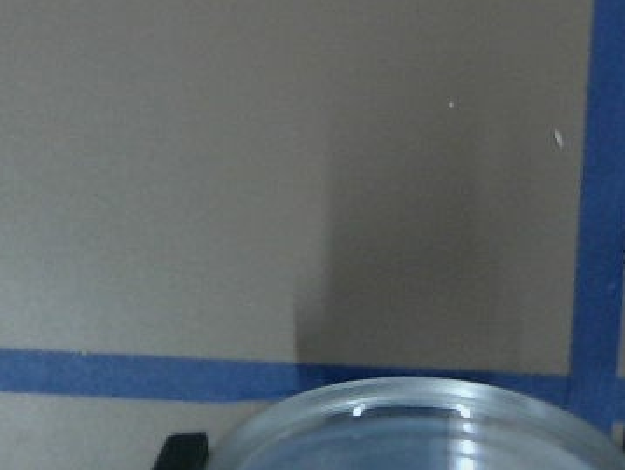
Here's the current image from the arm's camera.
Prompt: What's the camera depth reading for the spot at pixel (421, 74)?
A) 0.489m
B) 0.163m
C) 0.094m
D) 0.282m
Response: B

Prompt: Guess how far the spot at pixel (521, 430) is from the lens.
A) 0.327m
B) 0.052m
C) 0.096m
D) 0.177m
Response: D

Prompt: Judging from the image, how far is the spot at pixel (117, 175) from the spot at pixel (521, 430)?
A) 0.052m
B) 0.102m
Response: B

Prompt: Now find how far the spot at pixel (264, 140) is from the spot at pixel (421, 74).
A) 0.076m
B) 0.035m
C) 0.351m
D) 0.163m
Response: B

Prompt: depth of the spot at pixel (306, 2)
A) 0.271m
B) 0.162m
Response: B

